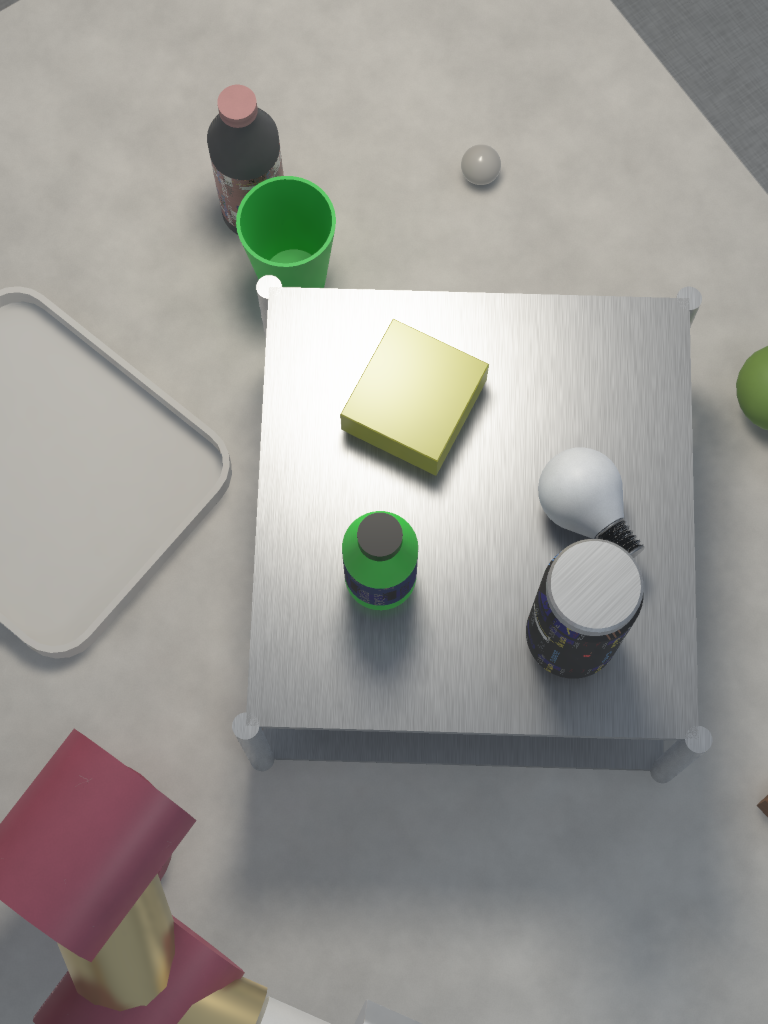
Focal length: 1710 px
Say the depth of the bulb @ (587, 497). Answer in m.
1.18

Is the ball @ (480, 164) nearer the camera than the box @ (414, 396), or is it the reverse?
box

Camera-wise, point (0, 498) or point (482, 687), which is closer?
point (482, 687)

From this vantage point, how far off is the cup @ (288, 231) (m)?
1.45

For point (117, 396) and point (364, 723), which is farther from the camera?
point (117, 396)

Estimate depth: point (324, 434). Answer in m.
1.26

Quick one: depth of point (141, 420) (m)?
1.43

